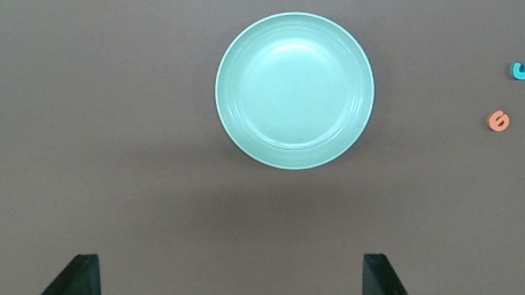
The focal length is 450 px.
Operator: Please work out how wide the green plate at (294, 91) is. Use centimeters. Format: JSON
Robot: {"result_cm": 19.7}
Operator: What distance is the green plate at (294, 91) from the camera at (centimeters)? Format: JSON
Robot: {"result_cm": 57.0}
